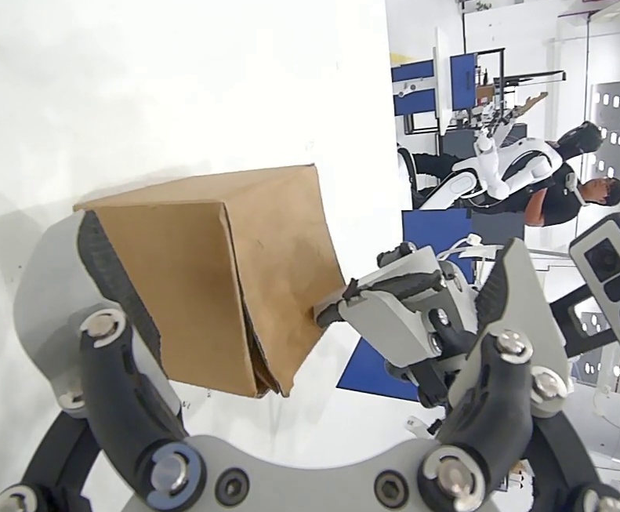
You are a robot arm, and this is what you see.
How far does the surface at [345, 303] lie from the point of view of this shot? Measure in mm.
Around 157 mm.
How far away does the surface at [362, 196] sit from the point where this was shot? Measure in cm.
It's roughly 53.4 cm from the lens.
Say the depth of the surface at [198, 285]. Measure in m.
0.146 m or so.
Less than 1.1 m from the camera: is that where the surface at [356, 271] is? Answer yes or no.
Yes
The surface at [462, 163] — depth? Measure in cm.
Looks like 247.9 cm.
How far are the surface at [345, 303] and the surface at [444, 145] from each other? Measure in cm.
Just about 292.1 cm.
